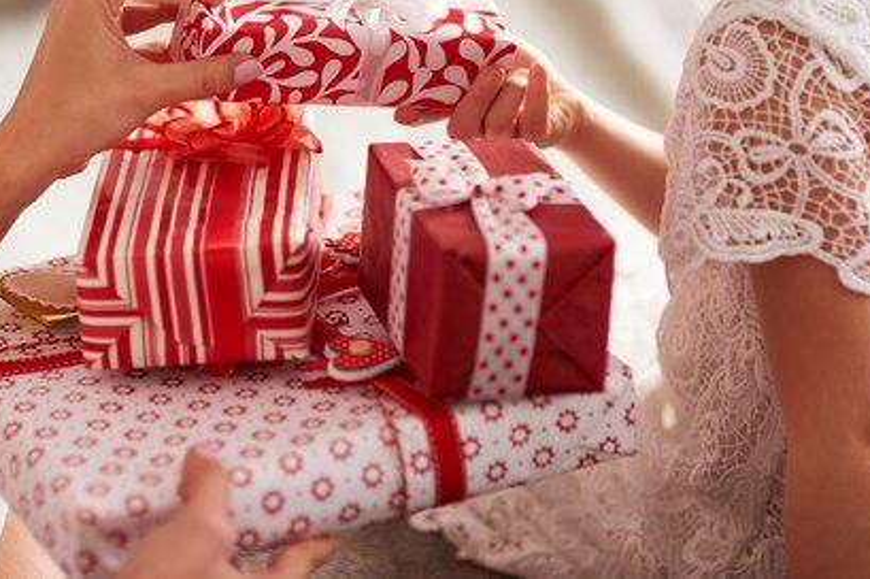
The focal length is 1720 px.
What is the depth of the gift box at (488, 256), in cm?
106.8
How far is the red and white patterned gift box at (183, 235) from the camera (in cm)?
112.1
